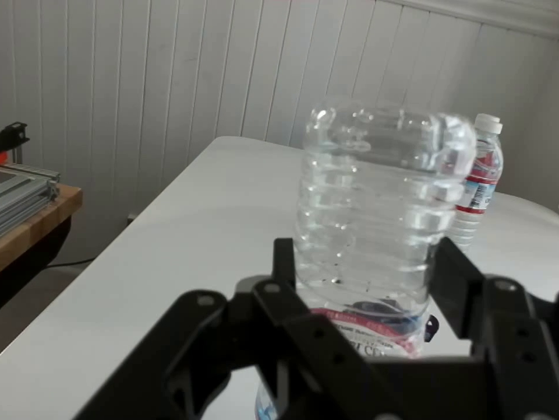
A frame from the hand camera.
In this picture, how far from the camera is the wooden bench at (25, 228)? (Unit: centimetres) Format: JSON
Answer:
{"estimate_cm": 52.5}
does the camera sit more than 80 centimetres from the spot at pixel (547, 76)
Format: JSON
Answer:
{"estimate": true}
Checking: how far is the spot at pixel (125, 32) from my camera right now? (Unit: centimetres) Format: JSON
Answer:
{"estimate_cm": 129.3}
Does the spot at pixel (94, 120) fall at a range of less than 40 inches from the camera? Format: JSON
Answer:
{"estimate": false}
